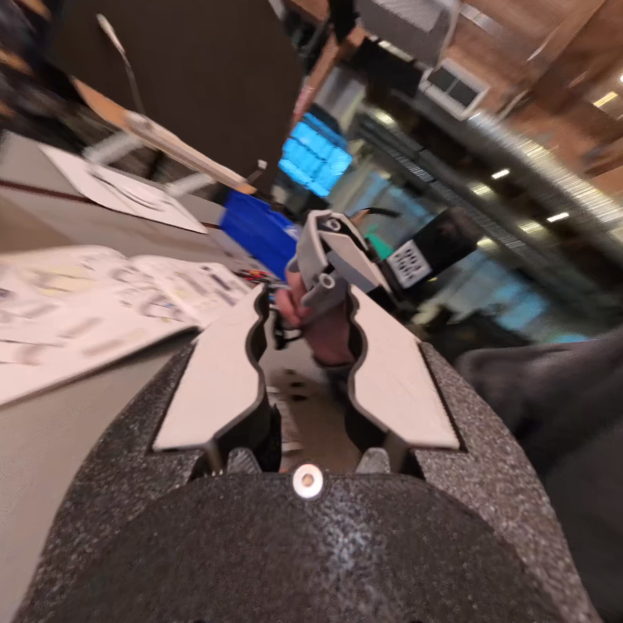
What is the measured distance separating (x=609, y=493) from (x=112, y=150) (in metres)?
0.704

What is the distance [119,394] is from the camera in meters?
0.189

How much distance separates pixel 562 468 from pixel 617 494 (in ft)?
0.137

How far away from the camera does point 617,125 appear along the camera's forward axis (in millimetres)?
2766

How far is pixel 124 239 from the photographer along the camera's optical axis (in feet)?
1.159

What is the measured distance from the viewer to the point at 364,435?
7.3cm

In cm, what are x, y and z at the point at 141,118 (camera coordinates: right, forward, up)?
(-21.5, 33.0, 24.3)

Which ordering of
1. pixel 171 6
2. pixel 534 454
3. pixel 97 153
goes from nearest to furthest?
pixel 534 454
pixel 171 6
pixel 97 153

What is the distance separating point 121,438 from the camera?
0.205 ft

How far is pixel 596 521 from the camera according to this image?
0.213 meters

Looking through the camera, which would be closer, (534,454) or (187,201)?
(534,454)

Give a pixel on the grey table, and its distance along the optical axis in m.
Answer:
(50, 438), 0.147 m

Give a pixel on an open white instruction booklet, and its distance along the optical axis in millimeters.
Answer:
(101, 303), 223 millimeters

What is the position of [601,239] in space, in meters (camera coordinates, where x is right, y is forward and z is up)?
(3.421, 3.084, 0.844)

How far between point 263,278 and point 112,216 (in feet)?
0.874

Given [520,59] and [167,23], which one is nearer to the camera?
[167,23]

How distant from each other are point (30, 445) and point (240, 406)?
0.155 meters

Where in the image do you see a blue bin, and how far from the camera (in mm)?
(256, 228), 630 mm

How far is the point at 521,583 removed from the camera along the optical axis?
40 mm

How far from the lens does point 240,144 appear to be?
19.44 inches
